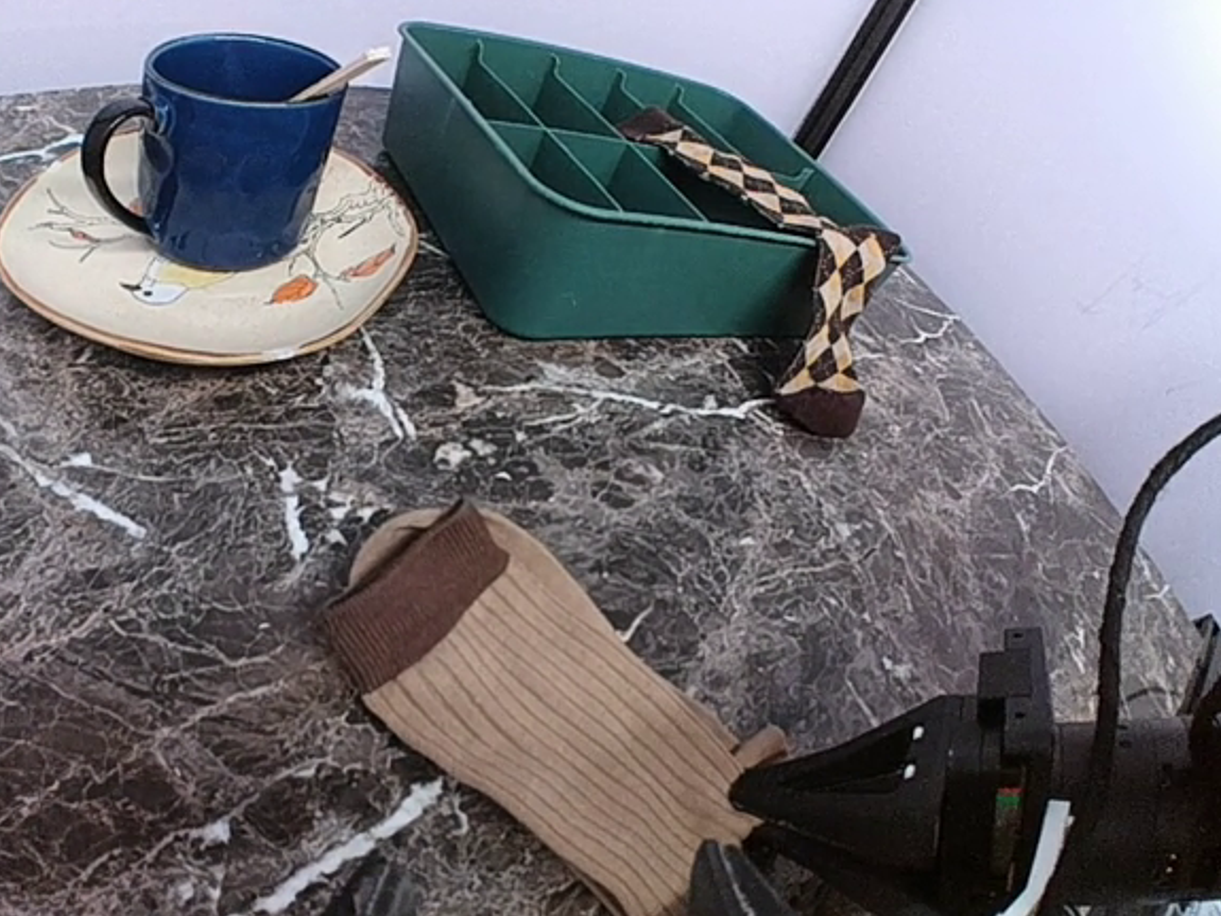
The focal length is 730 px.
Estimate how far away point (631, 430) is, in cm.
33.8
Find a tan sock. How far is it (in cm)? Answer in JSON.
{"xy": [480, 653], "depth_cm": 22.7}
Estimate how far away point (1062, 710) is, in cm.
33.0
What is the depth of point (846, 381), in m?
0.419
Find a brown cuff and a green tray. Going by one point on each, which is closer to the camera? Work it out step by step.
Brown cuff: at (410, 602), depth ~ 22.5 cm
Green tray: at (580, 234), depth ~ 29.9 cm
Compare the depths: 22.5 < 29.9
Answer: brown cuff
